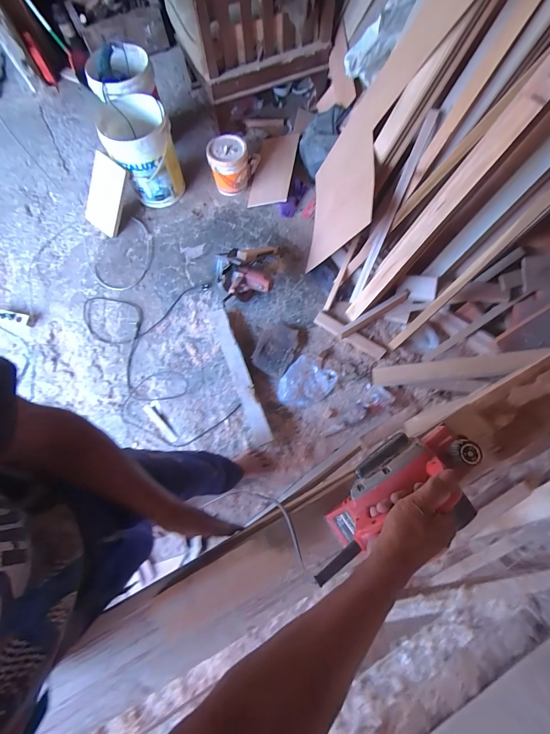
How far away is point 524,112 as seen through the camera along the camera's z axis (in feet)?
2.633

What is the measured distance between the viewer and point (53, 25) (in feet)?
5.745

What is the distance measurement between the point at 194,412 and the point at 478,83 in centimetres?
151.3

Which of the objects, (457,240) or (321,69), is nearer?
(457,240)

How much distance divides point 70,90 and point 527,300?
8.801 feet

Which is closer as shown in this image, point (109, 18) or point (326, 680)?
point (326, 680)

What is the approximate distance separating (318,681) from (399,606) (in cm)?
39.4

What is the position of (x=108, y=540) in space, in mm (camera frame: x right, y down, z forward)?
(-260, 271, 471)

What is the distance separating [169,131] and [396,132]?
929mm

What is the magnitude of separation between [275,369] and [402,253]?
673mm

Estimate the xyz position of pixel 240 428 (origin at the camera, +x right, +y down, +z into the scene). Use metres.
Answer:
(-0.145, 0.254, 1.257)

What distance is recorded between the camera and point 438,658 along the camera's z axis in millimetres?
545

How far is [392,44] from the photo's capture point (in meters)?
1.210

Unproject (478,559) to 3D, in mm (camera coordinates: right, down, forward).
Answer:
(496, 468, 735)

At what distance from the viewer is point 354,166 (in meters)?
1.364

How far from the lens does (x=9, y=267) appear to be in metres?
1.514

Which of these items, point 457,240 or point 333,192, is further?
point 333,192

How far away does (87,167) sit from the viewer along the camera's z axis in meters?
1.746

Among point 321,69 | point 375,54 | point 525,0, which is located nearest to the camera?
point 525,0

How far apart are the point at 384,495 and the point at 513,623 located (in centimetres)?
88.0

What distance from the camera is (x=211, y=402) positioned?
1.290 metres

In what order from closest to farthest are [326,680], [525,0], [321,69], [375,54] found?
1. [326,680]
2. [525,0]
3. [375,54]
4. [321,69]

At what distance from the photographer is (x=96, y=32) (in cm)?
169.5
